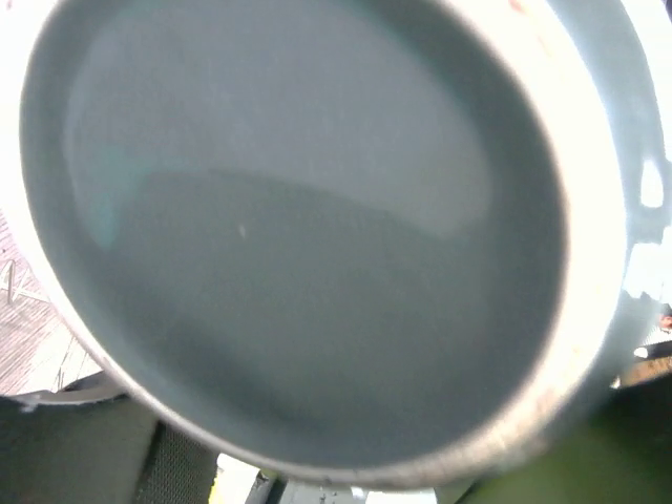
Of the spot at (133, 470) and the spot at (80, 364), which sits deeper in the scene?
The spot at (80, 364)
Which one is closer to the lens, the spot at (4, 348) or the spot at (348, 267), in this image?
The spot at (348, 267)
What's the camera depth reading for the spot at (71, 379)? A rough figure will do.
Roughly 28 cm
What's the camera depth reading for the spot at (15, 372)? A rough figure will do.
Roughly 26 cm
